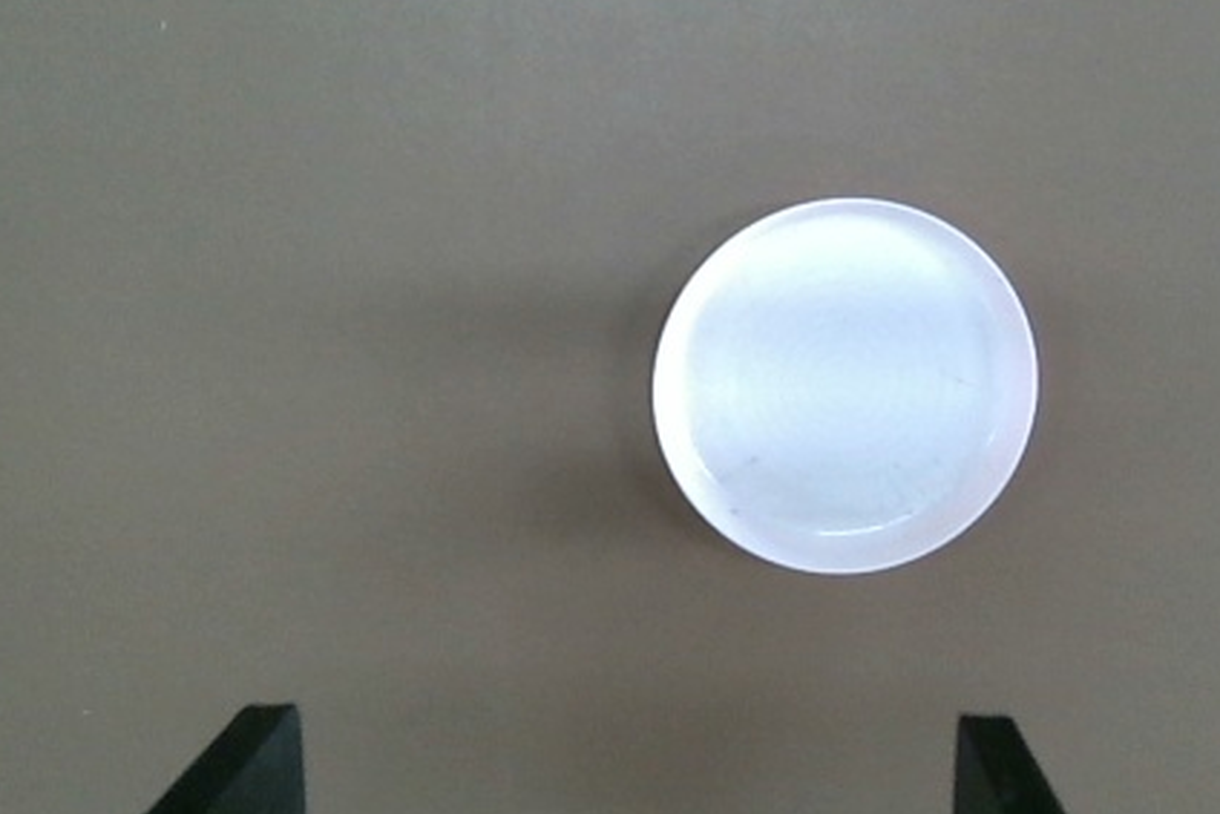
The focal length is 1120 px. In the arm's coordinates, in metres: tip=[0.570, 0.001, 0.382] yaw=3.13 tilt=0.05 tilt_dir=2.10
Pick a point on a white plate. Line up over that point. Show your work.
White plate: at (847, 378)
Spot straight below the gripper: (662, 341)
Offset right in the picture: about 0.090 m
Offset up in the picture: about -0.023 m
Picture right, in the arm's axes = (cos(yaw), sin(yaw)) = (cos(3.13), sin(3.13)) = (-1.000, 0.012)
Picture up, in the arm's axes = (-sin(yaw), cos(yaw)) = (-0.012, -1.000)
Move = offset right * picture right + offset up * picture up = 0.090 * (-1.000, 0.012) + (-0.023) * (-0.012, -1.000) = (-0.090, 0.024) m
Goal = tip + move = (0.570, 0.001) + (-0.090, 0.024) = (0.480, 0.025) m
Length of the move = sqrt((-0.090)^2 + 0.024^2) = 0.093 m
Lined up before the move (within 0.02 m)? 0.093 >= 0.02, so no
